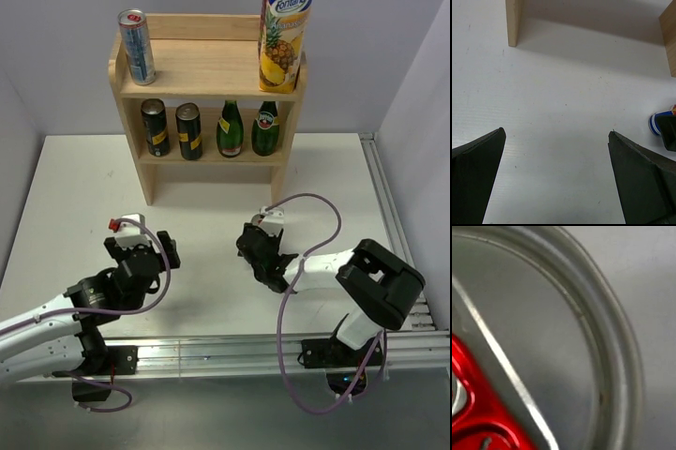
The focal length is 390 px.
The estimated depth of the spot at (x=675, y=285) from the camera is 19.0 centimetres.
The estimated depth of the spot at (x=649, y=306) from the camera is 18.7 centimetres.
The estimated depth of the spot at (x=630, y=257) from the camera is 19.5 centimetres.
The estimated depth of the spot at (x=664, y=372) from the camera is 17.8 centimetres.
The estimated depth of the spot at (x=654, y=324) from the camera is 18.5 centimetres.
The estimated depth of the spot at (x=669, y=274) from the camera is 19.2 centimetres.
